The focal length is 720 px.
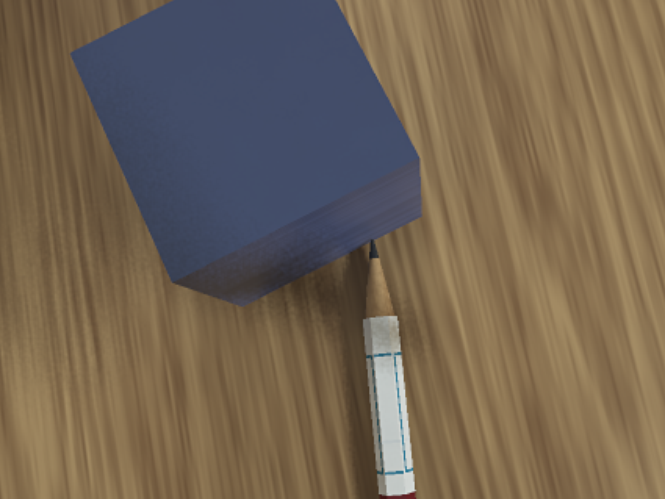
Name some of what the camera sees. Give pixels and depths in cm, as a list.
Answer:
- cube [252,129]: 11.3 cm
- pencil [393,459]: 13.6 cm

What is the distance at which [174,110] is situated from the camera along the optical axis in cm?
11.5

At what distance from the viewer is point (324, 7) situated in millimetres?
115

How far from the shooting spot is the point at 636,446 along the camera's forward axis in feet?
0.449

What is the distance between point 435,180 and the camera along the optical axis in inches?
5.94
